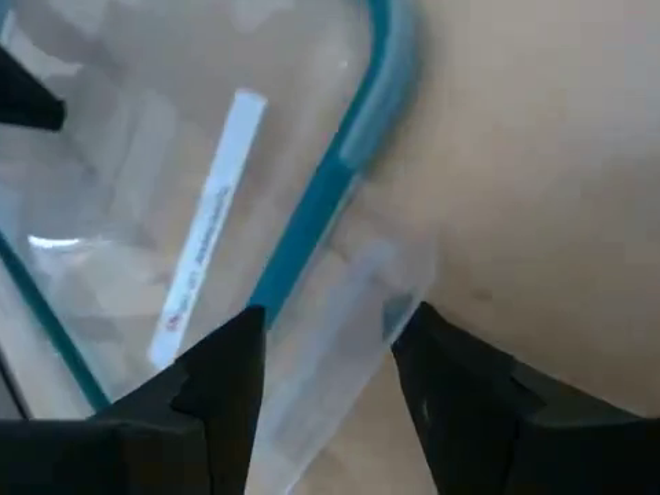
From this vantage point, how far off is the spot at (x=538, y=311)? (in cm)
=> The camera is 8.4 cm from the spot at (x=538, y=311).
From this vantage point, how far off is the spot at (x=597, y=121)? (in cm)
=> The camera is 7.8 cm from the spot at (x=597, y=121).
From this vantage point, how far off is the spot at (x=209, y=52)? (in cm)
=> The camera is 12.3 cm from the spot at (x=209, y=52).
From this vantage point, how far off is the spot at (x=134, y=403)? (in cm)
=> The camera is 5.8 cm from the spot at (x=134, y=403).
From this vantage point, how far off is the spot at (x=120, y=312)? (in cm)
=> The camera is 15.8 cm from the spot at (x=120, y=312).
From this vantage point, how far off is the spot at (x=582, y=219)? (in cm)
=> The camera is 8.0 cm from the spot at (x=582, y=219).
